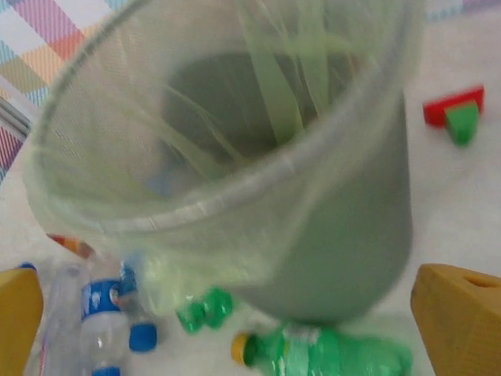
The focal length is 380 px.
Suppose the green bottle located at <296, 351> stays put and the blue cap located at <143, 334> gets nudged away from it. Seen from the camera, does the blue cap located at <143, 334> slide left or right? left
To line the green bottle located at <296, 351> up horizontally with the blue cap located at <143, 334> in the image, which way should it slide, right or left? left
